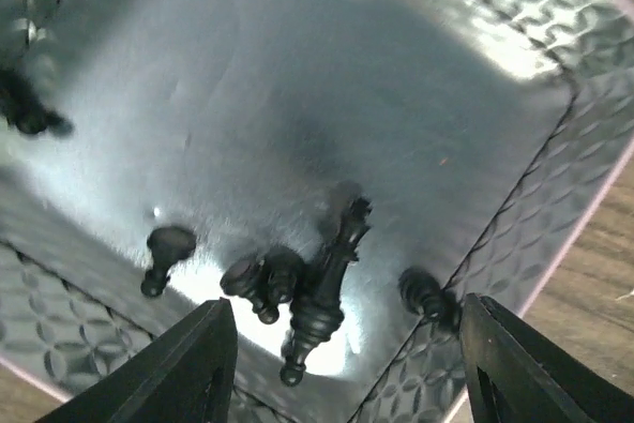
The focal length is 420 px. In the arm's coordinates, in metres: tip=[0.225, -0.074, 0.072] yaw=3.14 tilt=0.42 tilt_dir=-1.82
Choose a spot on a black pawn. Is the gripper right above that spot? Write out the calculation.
Black pawn: at (243, 281)
Where the gripper would land: (333, 266)
Offset right in the picture ≈ -0.031 m
Offset up in the picture ≈ -0.003 m
Picture right, in the arm's axes = (cos(yaw), sin(yaw)) = (cos(3.14), sin(3.14)) = (-1.000, 0.002)
Picture up, in the arm's axes = (-sin(yaw), cos(yaw)) = (-0.002, -1.000)
Move = offset right * picture right + offset up * picture up = -0.031 * (-1.000, 0.002) + (-0.003) * (-0.002, -1.000) = (0.031, 0.003) m
Target = tip + move = (0.225, -0.074) + (0.031, 0.003) = (0.256, -0.071) m
Distance to move = sqrt(0.031^2 + 0.003^2) = 0.031 m
Lined up (within 0.02 m)? 0.031 >= 0.02, so no
